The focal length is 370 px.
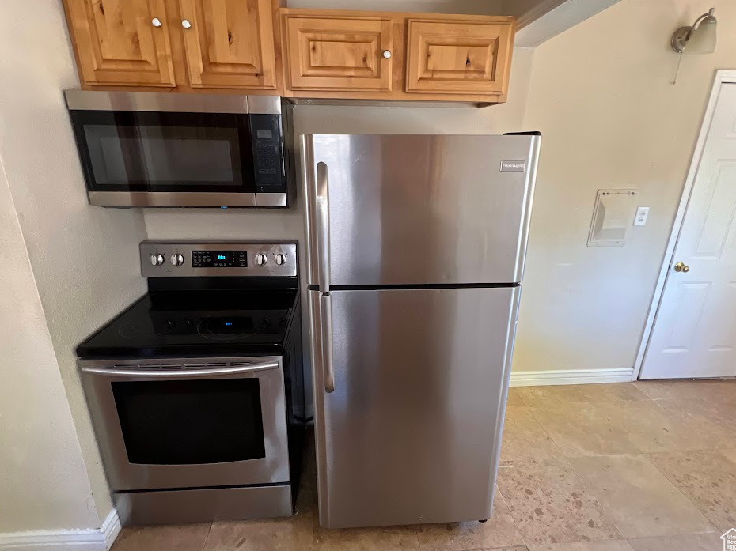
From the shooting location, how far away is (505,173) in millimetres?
1185

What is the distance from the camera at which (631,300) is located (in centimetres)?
252

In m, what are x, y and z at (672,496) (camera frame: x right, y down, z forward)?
(1.51, 1.09, 1.80)

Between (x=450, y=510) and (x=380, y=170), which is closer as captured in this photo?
(x=380, y=170)

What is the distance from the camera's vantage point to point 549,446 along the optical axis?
6.97 ft

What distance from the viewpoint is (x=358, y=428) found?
4.66 feet

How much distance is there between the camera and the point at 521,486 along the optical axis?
6.11ft

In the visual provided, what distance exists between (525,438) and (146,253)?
7.75 feet

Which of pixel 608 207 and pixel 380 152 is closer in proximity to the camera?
pixel 380 152

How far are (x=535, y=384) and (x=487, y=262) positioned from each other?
1.84 meters

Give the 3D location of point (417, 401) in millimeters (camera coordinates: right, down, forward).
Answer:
(190, 484, 1403)

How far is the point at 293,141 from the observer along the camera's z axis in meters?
1.83

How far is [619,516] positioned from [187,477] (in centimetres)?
195

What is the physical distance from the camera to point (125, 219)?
5.75 ft

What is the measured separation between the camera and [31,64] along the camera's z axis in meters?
1.21

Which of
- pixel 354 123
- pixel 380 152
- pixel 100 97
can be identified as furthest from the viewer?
pixel 354 123

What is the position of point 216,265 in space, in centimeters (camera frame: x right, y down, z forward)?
(-80, -5, 194)

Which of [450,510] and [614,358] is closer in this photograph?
[450,510]

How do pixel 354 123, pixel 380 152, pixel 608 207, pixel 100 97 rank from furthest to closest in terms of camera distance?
1. pixel 608 207
2. pixel 354 123
3. pixel 100 97
4. pixel 380 152

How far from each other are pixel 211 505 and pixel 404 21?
7.17ft

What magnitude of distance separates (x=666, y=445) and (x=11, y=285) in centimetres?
319

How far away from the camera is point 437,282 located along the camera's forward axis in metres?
1.27

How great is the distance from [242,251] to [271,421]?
888 mm
